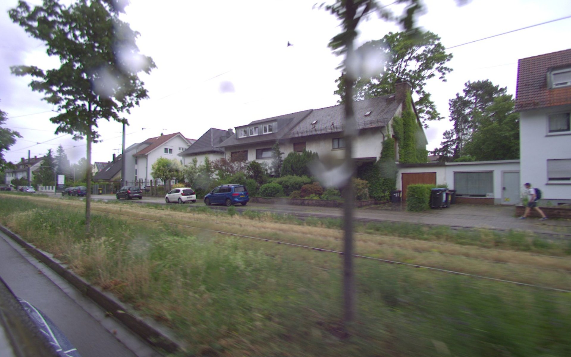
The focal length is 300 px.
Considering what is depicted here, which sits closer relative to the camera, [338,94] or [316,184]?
[338,94]

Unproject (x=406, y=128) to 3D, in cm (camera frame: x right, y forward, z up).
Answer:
(1135, 2685, 432)

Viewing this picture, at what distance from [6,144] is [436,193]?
96.2ft

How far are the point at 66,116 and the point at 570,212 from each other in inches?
786

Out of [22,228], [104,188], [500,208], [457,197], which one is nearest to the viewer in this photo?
[22,228]

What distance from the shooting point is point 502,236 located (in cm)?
2028

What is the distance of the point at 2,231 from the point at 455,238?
14.1 metres

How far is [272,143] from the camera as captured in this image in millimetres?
32694

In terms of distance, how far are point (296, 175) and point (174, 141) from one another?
119ft

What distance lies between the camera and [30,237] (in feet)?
24.9

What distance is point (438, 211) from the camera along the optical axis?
59.3ft

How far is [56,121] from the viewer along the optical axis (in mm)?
7630

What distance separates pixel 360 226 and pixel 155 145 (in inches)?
2053

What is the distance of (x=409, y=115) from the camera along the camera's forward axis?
27.0 m

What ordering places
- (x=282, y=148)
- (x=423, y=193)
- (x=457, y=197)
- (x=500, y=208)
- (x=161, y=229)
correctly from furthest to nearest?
(x=282, y=148), (x=457, y=197), (x=500, y=208), (x=423, y=193), (x=161, y=229)

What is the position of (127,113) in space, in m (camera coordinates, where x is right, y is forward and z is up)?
(-3.96, 7.65, 1.59)

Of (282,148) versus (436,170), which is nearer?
(436,170)

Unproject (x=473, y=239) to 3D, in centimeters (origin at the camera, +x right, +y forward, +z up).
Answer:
(547, 846, -173)

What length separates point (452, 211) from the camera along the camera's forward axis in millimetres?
18040

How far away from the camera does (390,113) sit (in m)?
25.5

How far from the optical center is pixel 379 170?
24435mm

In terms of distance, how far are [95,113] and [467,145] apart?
54927mm

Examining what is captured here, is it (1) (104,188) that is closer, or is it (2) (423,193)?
(2) (423,193)
